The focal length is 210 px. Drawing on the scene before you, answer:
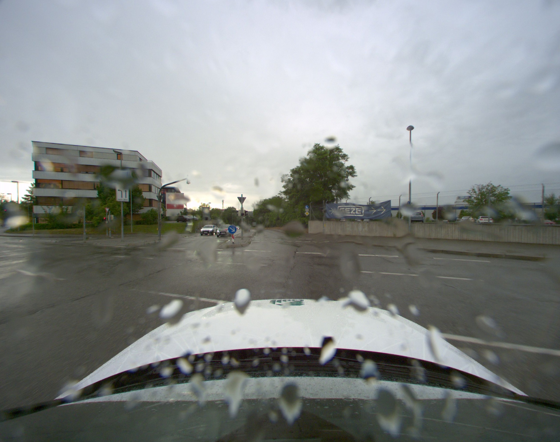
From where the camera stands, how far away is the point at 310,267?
697 centimetres

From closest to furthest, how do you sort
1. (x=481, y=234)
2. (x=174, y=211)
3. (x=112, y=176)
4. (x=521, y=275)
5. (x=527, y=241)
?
(x=521, y=275), (x=527, y=241), (x=481, y=234), (x=112, y=176), (x=174, y=211)

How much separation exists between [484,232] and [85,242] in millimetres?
30333

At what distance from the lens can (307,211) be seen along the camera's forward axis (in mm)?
24853

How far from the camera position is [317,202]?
1164 inches

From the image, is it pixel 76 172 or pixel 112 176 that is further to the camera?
pixel 76 172

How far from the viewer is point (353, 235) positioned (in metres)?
19.3

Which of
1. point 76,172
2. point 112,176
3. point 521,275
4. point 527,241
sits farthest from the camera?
point 76,172

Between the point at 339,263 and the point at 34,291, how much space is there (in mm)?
8434

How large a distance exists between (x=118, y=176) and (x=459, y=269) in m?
46.8

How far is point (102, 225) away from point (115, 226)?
1.70 m

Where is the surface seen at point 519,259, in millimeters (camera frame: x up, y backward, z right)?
(-1512, -8039, 9042)

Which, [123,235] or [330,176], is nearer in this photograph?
[330,176]

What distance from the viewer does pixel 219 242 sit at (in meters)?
17.4

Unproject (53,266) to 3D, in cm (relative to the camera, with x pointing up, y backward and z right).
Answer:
(-184, -840, -925)

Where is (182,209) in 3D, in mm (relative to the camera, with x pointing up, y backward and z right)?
(3956, -77429, -37571)

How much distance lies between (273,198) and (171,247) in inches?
2609

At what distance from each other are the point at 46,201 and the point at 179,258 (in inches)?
1978

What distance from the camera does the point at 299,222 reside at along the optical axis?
30.9 m

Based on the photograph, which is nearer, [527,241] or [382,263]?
[382,263]

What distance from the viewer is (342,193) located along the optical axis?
2551 centimetres

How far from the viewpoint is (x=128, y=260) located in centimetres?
946

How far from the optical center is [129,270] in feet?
23.4
